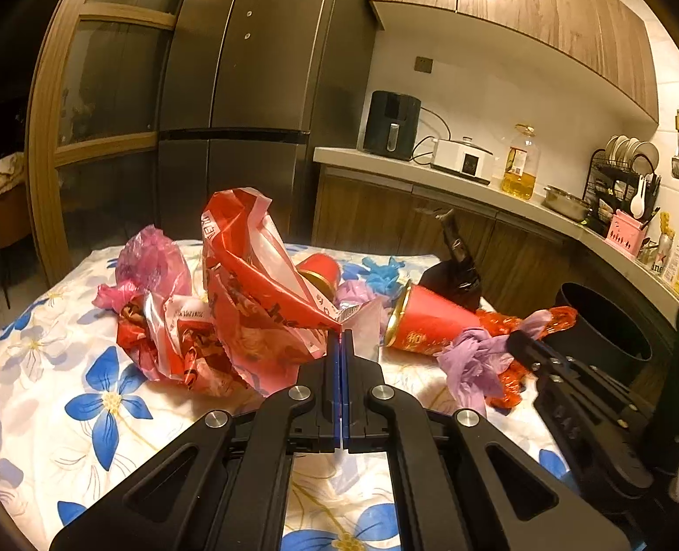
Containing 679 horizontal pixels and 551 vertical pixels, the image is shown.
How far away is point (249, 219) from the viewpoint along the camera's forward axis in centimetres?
13.7

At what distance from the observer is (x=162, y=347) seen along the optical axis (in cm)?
14.9

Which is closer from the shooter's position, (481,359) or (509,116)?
(481,359)

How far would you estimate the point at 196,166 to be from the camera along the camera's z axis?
0.849 metres

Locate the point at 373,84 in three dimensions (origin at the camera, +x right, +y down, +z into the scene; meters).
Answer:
(0.172, -0.986, 1.134)

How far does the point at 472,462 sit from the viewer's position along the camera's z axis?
49 millimetres

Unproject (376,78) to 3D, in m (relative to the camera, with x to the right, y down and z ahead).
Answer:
(0.190, -1.013, 1.118)

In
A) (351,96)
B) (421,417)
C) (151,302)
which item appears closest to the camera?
(421,417)

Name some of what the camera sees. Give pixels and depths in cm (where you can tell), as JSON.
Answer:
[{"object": "blue glove", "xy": [382, 271], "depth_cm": 39.0}, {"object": "floral tablecloth", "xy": [79, 403]}, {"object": "red-and-clear plastic bag", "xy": [254, 285]}, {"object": "pink bag", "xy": [153, 258], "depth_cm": 21.2}]

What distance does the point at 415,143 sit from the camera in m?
1.164

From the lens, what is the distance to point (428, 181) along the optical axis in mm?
774

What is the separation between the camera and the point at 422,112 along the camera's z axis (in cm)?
112.6

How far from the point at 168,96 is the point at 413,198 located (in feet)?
3.452

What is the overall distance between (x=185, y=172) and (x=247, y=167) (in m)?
0.315

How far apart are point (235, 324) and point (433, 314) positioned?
0.176m

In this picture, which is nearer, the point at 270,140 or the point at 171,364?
the point at 171,364

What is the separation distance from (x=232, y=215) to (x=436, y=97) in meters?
1.385

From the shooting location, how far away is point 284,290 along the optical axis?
12.4 centimetres
